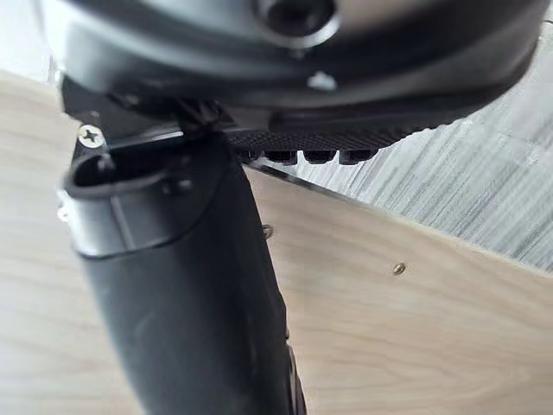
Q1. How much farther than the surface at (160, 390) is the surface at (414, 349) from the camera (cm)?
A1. Approximately 13.8 cm

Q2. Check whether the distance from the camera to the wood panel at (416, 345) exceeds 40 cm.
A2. No

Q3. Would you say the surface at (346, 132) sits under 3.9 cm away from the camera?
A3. No

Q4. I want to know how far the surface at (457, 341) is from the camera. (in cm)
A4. Approximately 20.2 cm

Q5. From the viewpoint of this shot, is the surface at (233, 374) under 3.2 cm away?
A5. No

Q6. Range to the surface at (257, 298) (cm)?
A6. Approximately 6.3 cm

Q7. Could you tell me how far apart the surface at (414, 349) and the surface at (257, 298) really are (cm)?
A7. Approximately 18.6 cm

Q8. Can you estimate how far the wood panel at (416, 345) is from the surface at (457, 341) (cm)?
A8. Approximately 3.9 cm

